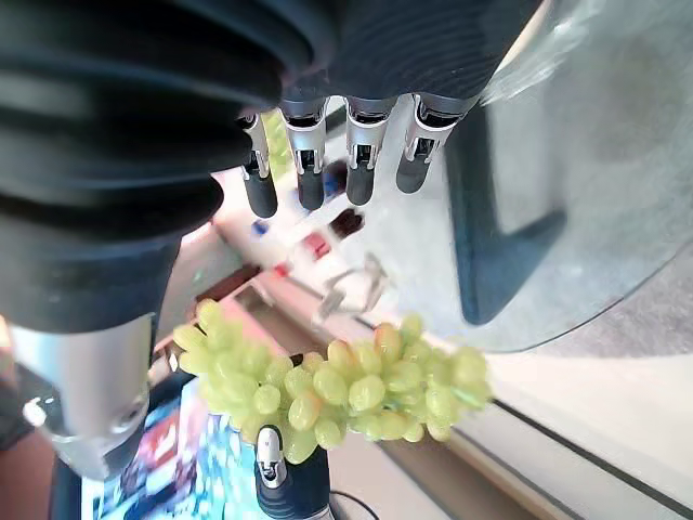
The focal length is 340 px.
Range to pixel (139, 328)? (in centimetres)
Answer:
7.3 cm
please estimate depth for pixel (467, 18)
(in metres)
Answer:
0.068 m
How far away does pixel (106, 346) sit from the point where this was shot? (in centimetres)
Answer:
6.9 cm
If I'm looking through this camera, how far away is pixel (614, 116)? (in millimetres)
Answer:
325 mm
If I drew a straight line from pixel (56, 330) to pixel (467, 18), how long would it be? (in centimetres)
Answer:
9.8 cm
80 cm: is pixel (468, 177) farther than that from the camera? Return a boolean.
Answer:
false
